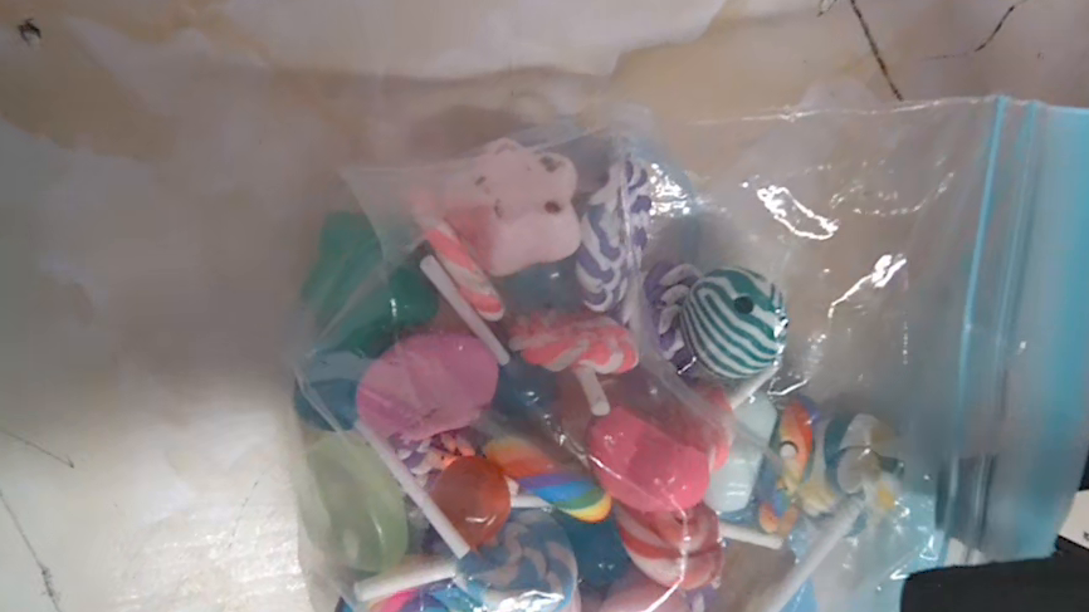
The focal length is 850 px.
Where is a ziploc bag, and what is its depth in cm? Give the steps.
Pixel: (706, 372)
Edge pixels: (302, 509), (1074, 486)
Size in the image = √((1074 - 302)² + (509 - 486)²) = 772 px
Real size ≈ 14.0 cm
Depth = focal length · real size / size in the image = 850 · 14.0 / 772 = 15.4 cm
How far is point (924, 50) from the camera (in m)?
0.18
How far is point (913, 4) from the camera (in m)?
0.17
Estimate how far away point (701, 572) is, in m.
0.16
